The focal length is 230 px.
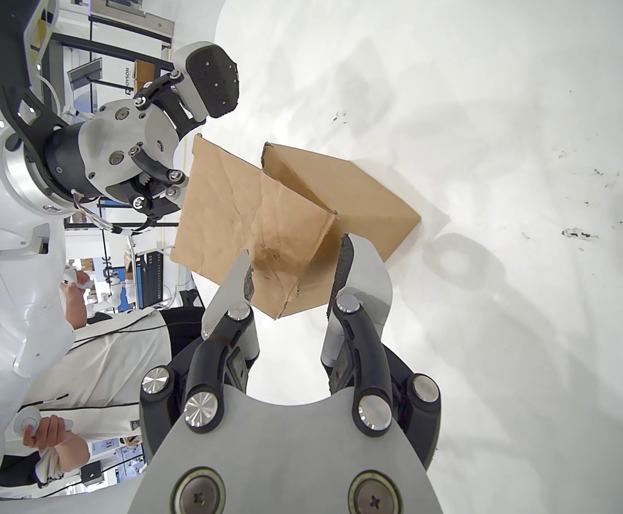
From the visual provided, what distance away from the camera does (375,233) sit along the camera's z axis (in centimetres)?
13.4

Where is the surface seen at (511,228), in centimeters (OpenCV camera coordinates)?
(10.8, -1.1, 11.0)

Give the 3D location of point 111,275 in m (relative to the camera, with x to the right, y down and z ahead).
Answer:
(-2.718, 0.377, 3.363)

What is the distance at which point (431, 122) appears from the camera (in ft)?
0.45

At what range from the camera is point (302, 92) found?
23.0 cm

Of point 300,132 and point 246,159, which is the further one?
point 246,159

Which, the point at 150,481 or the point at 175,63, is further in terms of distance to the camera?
the point at 175,63

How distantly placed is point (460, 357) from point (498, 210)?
0.09 meters

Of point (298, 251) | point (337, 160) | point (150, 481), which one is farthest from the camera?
point (337, 160)

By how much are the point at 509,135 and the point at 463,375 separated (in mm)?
135

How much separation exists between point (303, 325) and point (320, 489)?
218 mm

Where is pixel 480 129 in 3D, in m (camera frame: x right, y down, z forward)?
(0.098, -0.064, 0.117)

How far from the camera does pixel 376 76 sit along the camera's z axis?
16.3 centimetres

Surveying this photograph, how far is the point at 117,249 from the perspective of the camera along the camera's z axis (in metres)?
3.67

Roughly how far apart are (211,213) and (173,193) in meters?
0.04

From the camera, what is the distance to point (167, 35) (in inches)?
122.89

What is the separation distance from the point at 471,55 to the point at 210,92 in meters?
0.19

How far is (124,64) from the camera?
2.99 meters

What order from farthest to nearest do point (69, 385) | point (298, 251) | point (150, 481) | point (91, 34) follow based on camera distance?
point (91, 34)
point (69, 385)
point (298, 251)
point (150, 481)

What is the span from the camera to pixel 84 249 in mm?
3649

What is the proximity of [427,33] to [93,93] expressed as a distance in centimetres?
466.4

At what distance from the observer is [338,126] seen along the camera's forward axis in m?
0.20

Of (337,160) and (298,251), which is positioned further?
(337,160)
